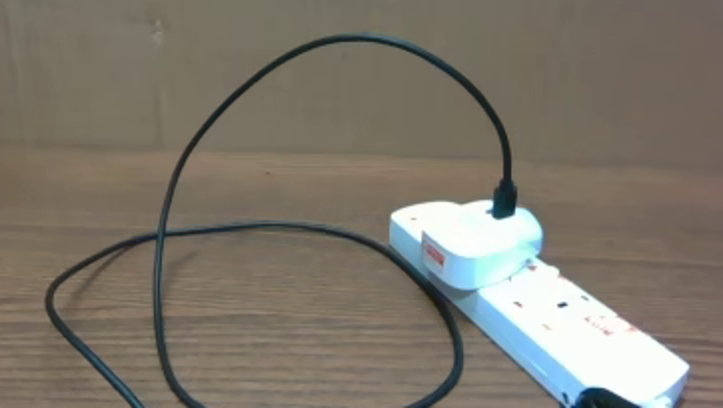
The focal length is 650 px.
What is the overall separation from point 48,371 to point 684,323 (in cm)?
38.3

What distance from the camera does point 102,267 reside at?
443 mm

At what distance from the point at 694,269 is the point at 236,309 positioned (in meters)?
0.318

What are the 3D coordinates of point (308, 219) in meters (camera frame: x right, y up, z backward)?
(-0.044, -0.012, -0.521)

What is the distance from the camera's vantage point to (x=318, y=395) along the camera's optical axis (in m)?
0.353

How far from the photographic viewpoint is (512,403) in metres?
0.363

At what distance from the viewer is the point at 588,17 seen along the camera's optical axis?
1.936ft

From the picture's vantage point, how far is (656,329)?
42.8cm

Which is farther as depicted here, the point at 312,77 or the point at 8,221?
the point at 312,77

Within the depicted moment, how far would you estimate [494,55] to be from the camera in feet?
1.977

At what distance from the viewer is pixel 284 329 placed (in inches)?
15.73

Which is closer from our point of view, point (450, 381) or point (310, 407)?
point (310, 407)

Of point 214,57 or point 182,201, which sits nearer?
point 182,201

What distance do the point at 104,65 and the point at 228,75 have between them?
122 mm

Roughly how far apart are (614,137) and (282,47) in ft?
1.042

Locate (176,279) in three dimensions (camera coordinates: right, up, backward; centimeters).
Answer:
(-12.8, -5.2, -43.8)

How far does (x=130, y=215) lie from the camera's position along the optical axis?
50.9 cm
